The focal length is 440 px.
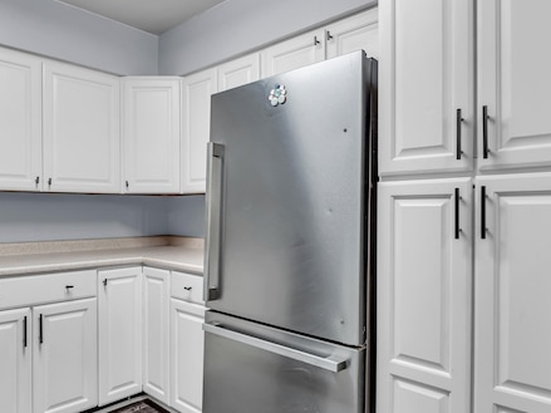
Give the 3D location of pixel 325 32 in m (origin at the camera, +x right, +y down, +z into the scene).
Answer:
(0.24, -0.86, 2.26)

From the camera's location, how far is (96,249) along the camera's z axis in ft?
9.97

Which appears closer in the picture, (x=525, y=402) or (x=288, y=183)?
(x=525, y=402)

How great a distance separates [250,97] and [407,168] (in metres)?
0.75

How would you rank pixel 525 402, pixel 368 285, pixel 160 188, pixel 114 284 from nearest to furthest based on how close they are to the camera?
pixel 525 402, pixel 368 285, pixel 114 284, pixel 160 188

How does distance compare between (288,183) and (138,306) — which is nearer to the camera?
(288,183)

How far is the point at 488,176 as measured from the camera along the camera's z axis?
132 cm

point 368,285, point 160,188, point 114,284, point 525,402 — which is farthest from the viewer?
point 160,188

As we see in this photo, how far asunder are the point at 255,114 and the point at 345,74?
44 cm

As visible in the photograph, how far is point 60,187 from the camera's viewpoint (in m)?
2.63

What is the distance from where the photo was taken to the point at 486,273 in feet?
4.31

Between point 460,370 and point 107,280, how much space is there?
1.88m

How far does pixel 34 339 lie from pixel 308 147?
1694mm

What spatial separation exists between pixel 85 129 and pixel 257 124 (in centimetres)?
146

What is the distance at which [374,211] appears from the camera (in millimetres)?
1580

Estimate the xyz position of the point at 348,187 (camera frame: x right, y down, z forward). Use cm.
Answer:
(25, -6, 155)

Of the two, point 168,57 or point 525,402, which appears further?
point 168,57

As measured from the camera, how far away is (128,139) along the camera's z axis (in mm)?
2960

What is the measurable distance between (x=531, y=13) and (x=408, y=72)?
1.13 ft

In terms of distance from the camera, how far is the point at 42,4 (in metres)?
2.63

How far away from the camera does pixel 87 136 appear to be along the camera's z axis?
276cm

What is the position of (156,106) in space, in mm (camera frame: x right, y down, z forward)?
(-809, -677, 2977)

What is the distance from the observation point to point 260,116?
1.83 meters
